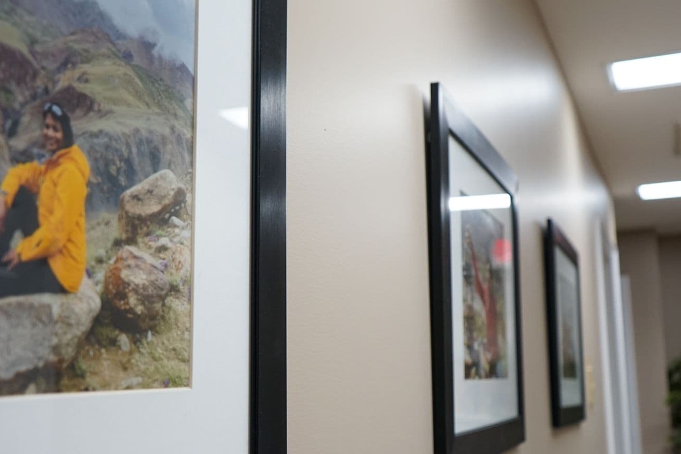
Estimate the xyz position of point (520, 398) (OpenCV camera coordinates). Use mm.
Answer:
(386, 368, 1700)

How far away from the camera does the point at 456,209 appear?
1299 millimetres

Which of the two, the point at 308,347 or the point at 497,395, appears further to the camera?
the point at 497,395

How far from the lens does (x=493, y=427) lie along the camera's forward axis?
4.60 ft

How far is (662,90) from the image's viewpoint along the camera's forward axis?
3294mm

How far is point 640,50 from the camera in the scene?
116 inches

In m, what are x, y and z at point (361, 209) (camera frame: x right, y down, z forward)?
(0.02, -0.02, 0.94)

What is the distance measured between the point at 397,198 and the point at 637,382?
5.62 meters

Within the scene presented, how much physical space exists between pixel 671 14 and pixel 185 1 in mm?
2420

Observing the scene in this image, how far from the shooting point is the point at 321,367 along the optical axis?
801mm

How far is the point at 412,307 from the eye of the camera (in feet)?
3.62

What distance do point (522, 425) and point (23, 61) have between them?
1458mm

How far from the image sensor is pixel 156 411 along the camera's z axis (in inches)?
20.2

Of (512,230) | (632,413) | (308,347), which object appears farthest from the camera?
(632,413)

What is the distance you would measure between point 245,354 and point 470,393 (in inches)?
29.3

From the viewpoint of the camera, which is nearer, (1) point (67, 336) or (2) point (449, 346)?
(1) point (67, 336)

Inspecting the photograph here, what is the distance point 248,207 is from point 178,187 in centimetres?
10

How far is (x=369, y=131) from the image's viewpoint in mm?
982

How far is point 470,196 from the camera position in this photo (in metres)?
1.40

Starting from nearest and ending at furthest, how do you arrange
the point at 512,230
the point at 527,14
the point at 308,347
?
the point at 308,347 < the point at 512,230 < the point at 527,14

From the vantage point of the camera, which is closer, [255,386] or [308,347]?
[255,386]

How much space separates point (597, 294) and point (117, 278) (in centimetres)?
377

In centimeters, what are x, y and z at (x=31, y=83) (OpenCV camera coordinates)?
(-17, -8, 43)
